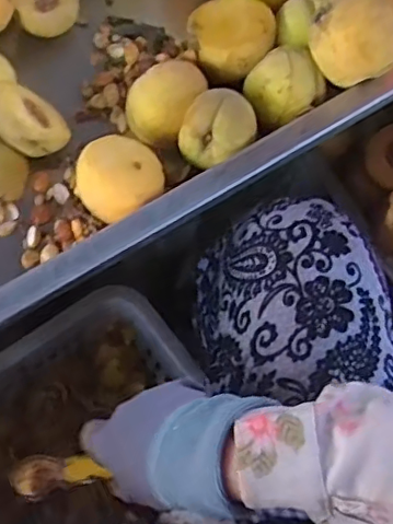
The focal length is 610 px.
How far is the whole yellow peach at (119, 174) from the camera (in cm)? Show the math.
Endpoints: (74, 179), (165, 179)
Real span ~ 6.9 cm
Span in the image = 165 - 74 = 91 px
Distance = focal length * real span / span in the image = 610 * 6.9 / 91 = 46.3 cm
